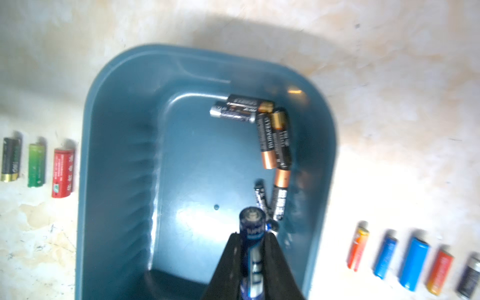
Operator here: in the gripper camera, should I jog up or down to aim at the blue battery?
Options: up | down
up
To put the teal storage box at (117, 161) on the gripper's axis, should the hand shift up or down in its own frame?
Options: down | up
up
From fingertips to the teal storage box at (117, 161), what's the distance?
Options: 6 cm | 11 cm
11 cm
